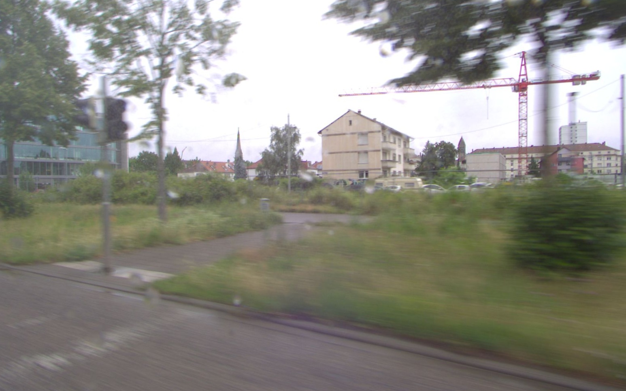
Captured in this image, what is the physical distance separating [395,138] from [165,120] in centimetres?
5894

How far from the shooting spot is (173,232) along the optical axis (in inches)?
428

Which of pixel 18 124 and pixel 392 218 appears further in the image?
pixel 18 124

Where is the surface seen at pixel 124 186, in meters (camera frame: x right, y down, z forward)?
(-14.55, -0.68, 29.97)

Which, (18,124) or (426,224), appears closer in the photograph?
(426,224)

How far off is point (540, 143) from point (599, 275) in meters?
2.23

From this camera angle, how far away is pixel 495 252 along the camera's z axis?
28.6ft

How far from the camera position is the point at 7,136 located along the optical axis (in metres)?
14.6

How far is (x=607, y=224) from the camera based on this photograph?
6420 mm

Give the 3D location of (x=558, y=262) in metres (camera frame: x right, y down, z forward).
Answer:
(3.80, 0.99, 6.42)

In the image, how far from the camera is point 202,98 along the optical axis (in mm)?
12592

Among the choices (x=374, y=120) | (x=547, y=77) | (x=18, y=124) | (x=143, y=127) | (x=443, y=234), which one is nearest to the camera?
(x=547, y=77)

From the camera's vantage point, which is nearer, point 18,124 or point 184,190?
point 18,124

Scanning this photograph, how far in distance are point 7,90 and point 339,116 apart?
2069 inches

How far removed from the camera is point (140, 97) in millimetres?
12115

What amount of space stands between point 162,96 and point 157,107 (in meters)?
0.49

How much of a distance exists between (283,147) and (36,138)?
51859 millimetres

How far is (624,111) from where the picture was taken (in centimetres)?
3051

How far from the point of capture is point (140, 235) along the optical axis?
34.6 ft

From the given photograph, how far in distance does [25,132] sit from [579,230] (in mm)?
17800

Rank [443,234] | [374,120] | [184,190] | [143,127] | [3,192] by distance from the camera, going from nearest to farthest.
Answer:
[443,234] < [143,127] < [3,192] < [184,190] < [374,120]

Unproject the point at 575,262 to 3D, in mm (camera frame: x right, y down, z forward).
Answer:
(3991, 973, 6302)

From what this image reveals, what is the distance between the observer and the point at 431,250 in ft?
29.4
